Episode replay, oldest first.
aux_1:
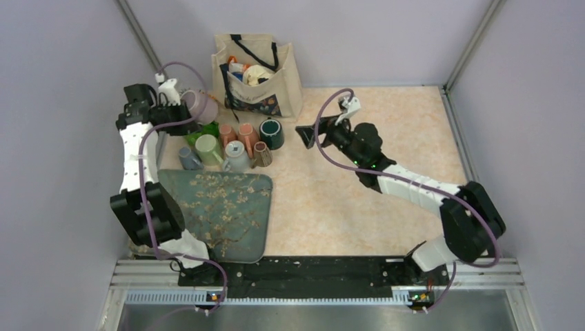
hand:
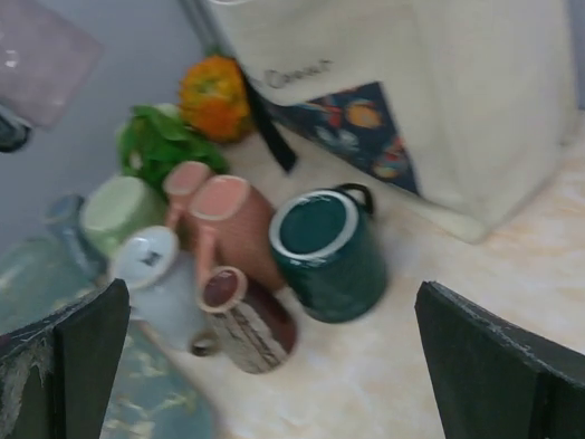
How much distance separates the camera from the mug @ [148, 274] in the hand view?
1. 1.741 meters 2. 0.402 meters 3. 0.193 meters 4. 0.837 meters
2. 0.402 meters
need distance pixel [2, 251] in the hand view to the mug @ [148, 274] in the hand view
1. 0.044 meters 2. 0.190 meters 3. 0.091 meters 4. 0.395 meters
4. 0.395 meters
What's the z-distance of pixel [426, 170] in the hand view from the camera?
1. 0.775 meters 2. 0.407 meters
2. 0.407 meters
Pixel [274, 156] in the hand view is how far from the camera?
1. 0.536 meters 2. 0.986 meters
1. 0.536 meters
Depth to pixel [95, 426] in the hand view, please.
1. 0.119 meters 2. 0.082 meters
1. 0.119 meters
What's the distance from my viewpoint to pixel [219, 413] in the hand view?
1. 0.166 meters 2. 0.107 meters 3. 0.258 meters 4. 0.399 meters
4. 0.399 meters
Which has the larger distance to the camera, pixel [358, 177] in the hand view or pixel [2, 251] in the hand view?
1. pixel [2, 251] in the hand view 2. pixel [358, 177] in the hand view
1. pixel [2, 251] in the hand view
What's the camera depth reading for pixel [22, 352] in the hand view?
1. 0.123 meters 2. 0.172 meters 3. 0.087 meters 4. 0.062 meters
3. 0.087 meters
